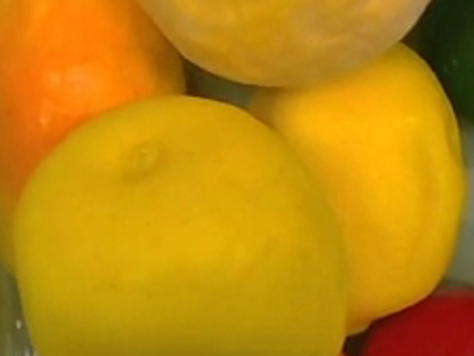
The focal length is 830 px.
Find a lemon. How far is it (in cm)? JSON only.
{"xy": [182, 272], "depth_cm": 15.7}
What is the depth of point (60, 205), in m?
0.168
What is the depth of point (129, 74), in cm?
21.2
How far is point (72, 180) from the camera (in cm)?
16.9
